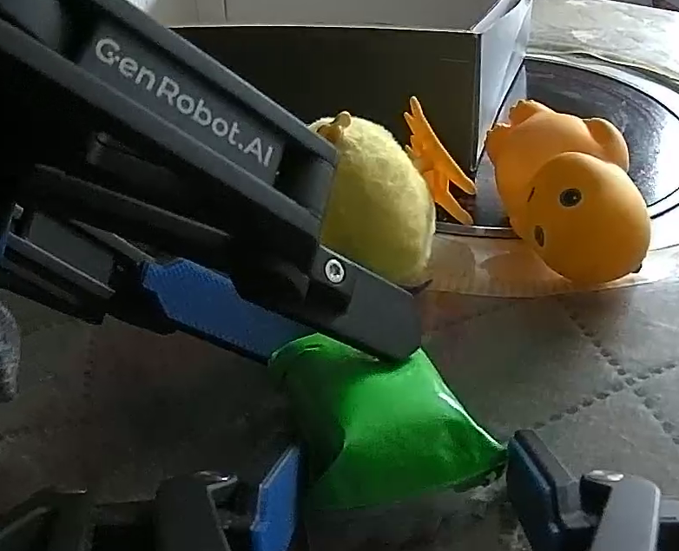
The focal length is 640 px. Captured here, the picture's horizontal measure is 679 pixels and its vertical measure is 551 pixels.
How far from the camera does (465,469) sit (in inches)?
5.13

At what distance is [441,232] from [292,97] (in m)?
0.11

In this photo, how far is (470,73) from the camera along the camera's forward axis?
27.3cm

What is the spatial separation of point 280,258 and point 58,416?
0.389 feet

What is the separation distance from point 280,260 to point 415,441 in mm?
46

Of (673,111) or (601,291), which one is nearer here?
(601,291)

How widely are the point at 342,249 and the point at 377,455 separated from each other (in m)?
0.10

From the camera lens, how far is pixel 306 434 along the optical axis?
0.466 ft

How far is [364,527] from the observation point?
0.520 ft

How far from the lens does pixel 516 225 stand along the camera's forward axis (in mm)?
240

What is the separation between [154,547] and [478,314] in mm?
156

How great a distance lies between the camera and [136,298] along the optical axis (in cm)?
17.3

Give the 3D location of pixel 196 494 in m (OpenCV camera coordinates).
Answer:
(-0.021, 0.032, 0.090)

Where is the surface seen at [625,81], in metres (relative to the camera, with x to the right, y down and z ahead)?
(0.192, -0.134, 0.395)

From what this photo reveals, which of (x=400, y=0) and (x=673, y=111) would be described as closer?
(x=673, y=111)

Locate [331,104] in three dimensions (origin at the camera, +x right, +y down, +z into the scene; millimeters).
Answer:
(-5, -83, 307)

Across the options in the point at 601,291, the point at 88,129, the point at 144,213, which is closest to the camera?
the point at 88,129

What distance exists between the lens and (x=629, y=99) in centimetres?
37.1

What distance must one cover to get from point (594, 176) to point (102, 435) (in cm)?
18.0

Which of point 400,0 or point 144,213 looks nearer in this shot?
point 144,213

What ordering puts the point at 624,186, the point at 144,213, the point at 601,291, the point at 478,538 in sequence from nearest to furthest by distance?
the point at 144,213, the point at 478,538, the point at 624,186, the point at 601,291

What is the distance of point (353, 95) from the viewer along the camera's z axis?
29.9cm

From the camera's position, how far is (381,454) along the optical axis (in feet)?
0.42
